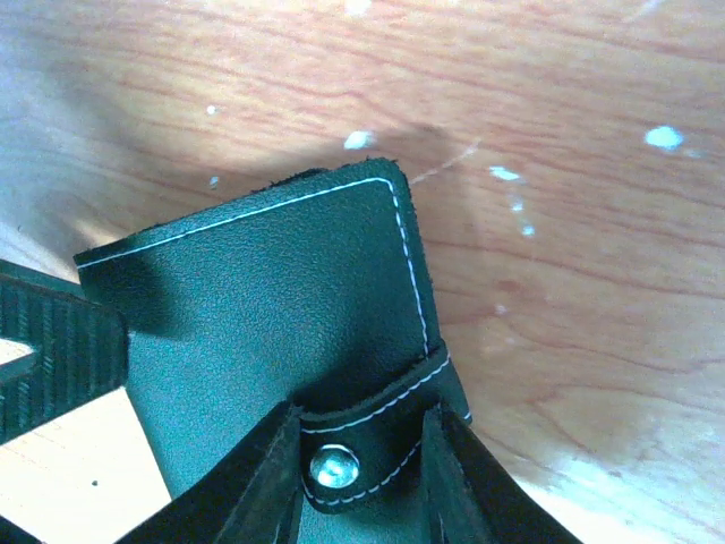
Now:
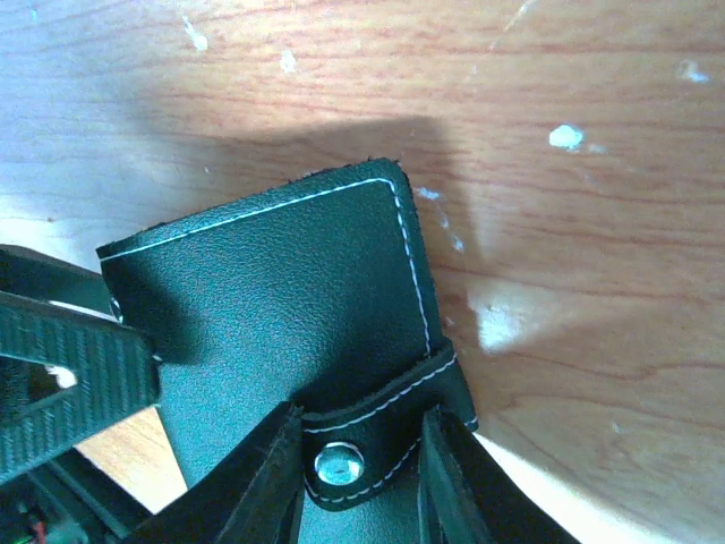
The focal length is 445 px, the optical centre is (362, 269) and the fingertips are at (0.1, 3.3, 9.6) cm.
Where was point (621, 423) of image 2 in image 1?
[659, 414]
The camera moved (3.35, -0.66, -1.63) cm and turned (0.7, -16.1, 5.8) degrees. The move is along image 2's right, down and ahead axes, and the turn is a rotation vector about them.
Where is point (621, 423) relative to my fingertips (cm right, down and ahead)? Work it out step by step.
Match in image 1: (659, 414)
Lens distortion: small
Corrected for the turn = (659, 414) rotated by (-0.7, 16.1, -5.8) degrees = (911, 416)
Disparity in x = 911 − 621 = 290 px
Pixels from centre = 911 − 362 = 549 px
Depth = (focal length × move right − pixels from centre × move ahead) / disparity = (445 × 3.35 − 549 × (-1.63)) / 290 = (1490.75 − (-894.87)) / 290 = 2385.62 / 290 = 8.2 cm
Right of the camera = (x − centre x) × depth / focal length = (621 − 362) × 8.2 / 445 = 4.8 cm
Down from the camera = (y − centre y) × depth / focal length = (423 − 269) × 8.2 / 445 = 2.8 cm
From the fingertips = (right, down, depth) − fingertips = (4.8, 2.8, 8.2) − (0.1, 3.3, 9.6) = (4.7, -0.5, -1.4) cm
Would the fingertips close on that exact spot? maybe
